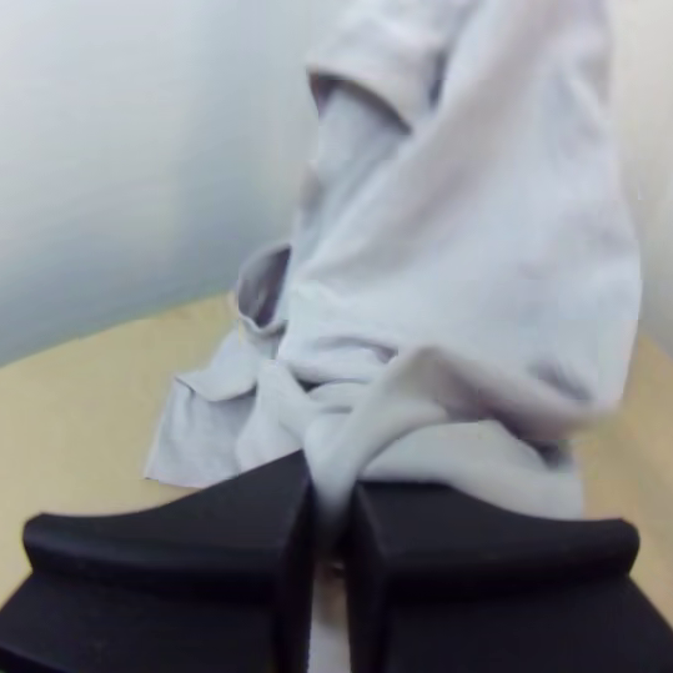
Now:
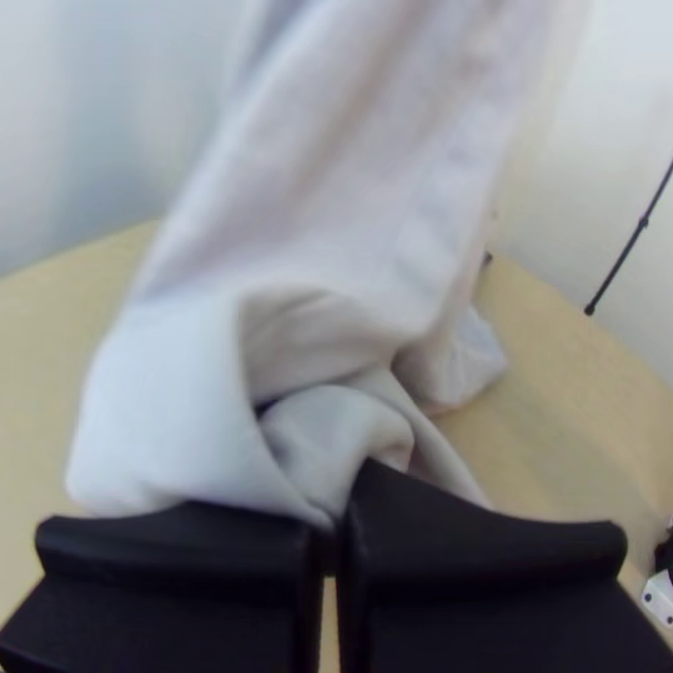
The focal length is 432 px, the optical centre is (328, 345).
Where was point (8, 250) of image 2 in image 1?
[198, 266]
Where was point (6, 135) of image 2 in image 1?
[213, 162]
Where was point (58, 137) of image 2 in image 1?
[262, 171]
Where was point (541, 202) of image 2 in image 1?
[659, 261]
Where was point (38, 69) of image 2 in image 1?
[249, 104]
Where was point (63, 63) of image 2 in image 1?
[273, 102]
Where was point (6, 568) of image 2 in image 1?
hidden
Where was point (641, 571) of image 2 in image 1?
out of view
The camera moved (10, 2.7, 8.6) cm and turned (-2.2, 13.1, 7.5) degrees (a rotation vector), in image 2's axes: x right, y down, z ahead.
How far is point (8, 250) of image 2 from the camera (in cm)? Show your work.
Match in image 1: (198, 266)
Lens distortion: too large to triangulate
Estimated depth ≈ 46.4 cm
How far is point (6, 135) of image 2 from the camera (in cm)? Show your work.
Match in image 1: (213, 162)
Lens distortion: too large to triangulate
Estimated depth ≈ 37.1 cm
